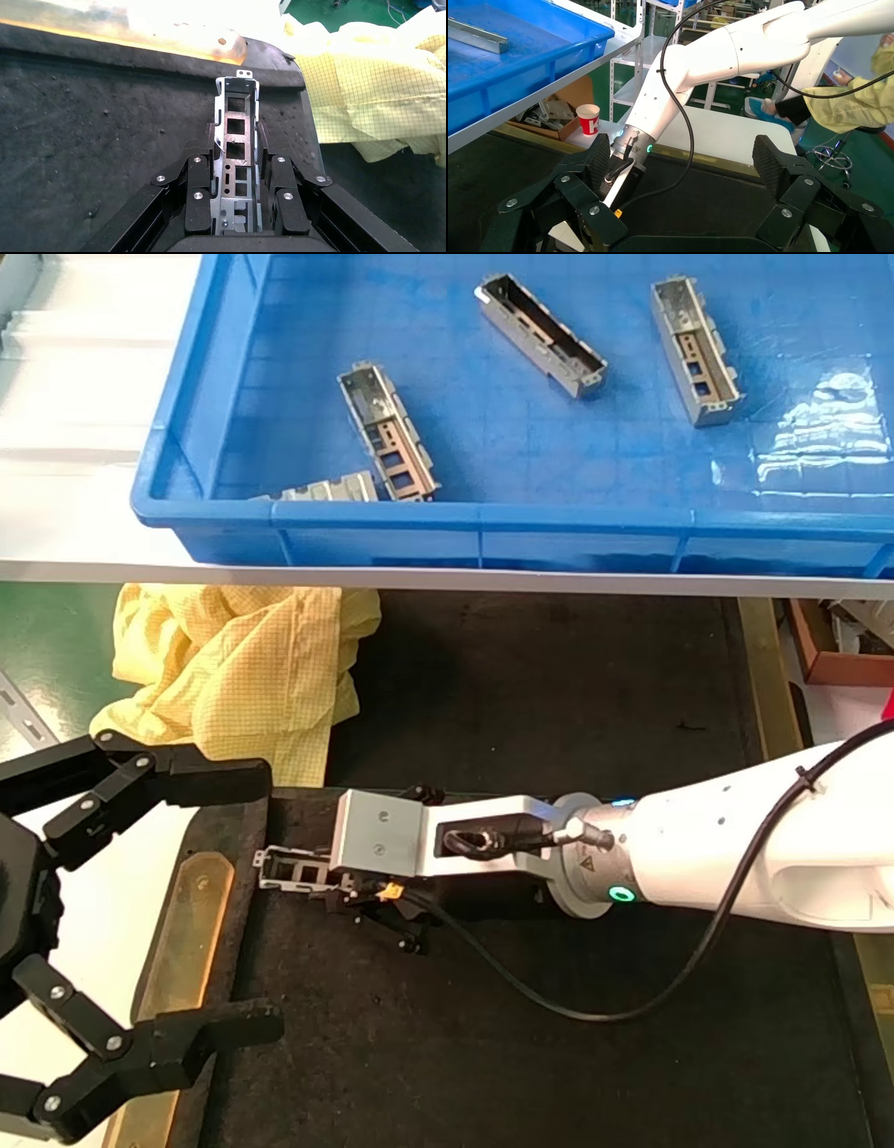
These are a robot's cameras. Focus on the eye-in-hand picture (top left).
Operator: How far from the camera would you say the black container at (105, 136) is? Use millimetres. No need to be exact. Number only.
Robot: 161
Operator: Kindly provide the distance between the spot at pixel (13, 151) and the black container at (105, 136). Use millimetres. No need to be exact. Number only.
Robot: 51
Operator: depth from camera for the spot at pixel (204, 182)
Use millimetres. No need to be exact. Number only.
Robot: 100
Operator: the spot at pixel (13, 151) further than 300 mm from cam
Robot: no
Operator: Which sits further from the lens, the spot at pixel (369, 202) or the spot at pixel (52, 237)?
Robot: spot at pixel (369, 202)
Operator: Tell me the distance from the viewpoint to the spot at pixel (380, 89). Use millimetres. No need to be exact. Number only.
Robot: 293
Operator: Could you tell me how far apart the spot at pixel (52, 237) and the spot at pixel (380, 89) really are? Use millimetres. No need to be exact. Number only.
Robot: 360
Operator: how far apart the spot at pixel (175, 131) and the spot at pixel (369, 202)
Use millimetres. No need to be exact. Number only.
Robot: 304
